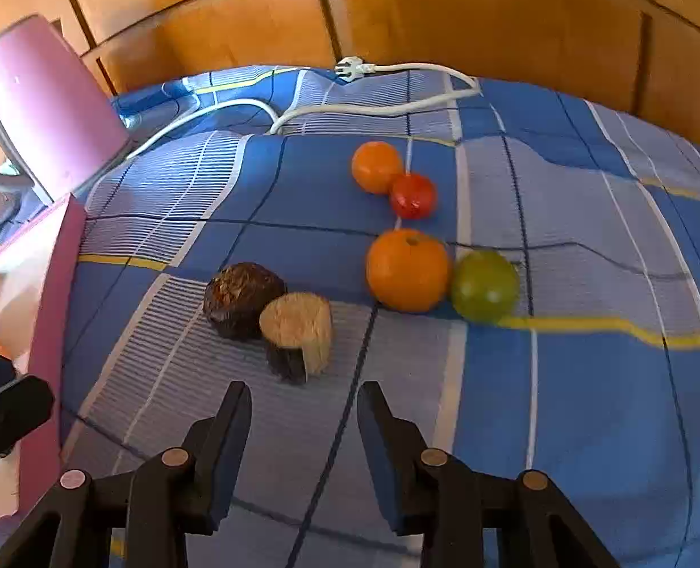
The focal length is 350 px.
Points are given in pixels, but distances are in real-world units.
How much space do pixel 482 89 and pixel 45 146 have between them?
46.3 centimetres

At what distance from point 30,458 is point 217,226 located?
0.184m

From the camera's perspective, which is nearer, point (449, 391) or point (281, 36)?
point (449, 391)

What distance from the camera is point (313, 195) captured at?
0.229m

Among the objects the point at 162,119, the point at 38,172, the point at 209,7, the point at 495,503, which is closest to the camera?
the point at 495,503

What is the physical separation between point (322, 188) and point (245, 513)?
0.198 meters

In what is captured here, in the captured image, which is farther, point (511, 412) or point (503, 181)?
point (503, 181)

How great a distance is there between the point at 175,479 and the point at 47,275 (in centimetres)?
20.3

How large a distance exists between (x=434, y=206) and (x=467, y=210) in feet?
0.070

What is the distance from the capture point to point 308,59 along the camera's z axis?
1.197ft

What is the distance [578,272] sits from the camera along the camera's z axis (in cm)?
16.1

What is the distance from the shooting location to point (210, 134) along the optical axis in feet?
0.909

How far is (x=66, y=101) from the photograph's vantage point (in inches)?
9.47

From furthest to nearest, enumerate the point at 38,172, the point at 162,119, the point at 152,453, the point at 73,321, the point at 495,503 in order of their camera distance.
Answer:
the point at 162,119, the point at 38,172, the point at 73,321, the point at 152,453, the point at 495,503

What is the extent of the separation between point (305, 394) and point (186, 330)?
75mm

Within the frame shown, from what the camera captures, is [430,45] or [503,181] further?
[430,45]

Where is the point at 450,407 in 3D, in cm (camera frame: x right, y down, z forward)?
(4.2, 4.9, 13.3)

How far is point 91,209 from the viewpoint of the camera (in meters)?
0.269

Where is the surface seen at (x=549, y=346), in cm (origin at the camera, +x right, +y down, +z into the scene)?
(9.4, 2.8, 14.3)

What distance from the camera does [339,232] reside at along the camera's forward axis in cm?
20.6

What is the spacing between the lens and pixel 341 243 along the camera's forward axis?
0.655ft

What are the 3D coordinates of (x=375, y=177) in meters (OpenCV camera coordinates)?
(0.017, -0.066, 0.211)

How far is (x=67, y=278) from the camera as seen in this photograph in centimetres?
19.8
